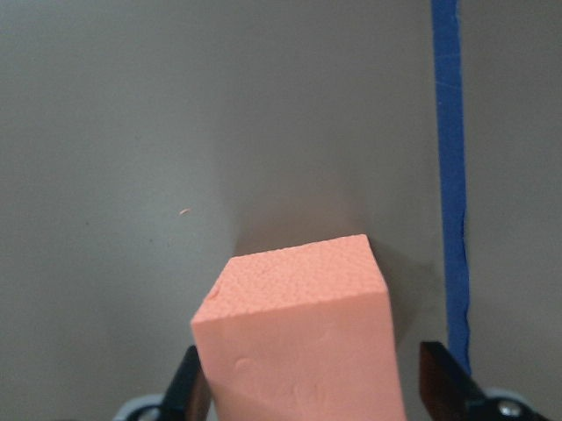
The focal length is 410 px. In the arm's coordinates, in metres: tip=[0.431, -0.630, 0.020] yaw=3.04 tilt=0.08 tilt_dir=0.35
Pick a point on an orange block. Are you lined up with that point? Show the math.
Orange block: at (303, 343)
Spot straight below the gripper: (313, 358)
Gap right in the picture ≈ -0.002 m
Gap up in the picture ≈ 0.025 m
Picture right, in the arm's axes = (cos(yaw), sin(yaw)) = (cos(3.04), sin(3.04)) = (-0.995, 0.101)
Picture up, in the arm's axes = (-sin(yaw), cos(yaw)) = (-0.101, -0.995)
Move = gap right * picture right + gap up * picture up = -0.002 * (-0.995, 0.101) + 0.025 * (-0.101, -0.995) = (-0.001, -0.025) m
Target = tip + move = (0.431, -0.630) + (-0.001, -0.025) = (0.430, -0.655) m
Length of the move = sqrt((-0.001)^2 + (-0.025)^2) = 0.025 m
Lined up (within 0.02 m)? 0.025 >= 0.02, so no
